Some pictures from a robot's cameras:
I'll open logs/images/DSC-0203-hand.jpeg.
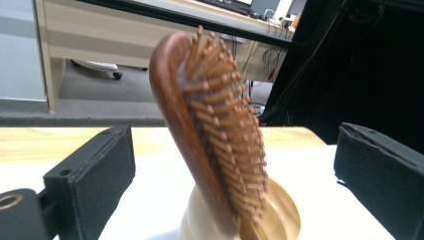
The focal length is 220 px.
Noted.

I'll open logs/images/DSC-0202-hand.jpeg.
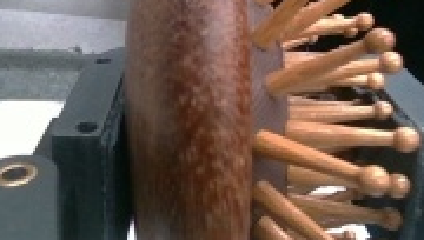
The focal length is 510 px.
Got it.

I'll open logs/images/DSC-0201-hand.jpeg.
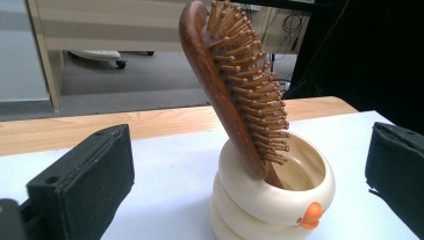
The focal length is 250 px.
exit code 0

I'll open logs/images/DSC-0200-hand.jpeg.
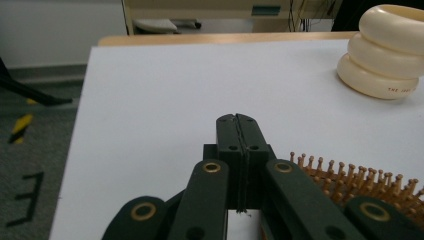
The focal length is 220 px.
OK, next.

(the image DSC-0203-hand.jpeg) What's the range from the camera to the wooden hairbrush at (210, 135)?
It's roughly 101 millimetres from the lens.

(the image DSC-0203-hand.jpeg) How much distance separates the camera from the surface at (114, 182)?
Maybe 76 millimetres.

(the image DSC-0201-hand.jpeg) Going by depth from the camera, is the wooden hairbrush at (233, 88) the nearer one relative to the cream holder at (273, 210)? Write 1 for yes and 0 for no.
1

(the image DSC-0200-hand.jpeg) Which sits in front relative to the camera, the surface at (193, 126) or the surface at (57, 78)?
Closer: the surface at (193, 126)

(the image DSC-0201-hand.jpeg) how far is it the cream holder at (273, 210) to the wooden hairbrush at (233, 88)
Roughly 100 millimetres.

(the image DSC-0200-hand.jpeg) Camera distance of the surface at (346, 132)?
I'd estimate 237 millimetres.

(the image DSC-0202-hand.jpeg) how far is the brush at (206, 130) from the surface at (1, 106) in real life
My estimate is 328 millimetres.

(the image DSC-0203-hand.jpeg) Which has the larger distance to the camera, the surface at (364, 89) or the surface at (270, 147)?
The surface at (364, 89) is deeper.

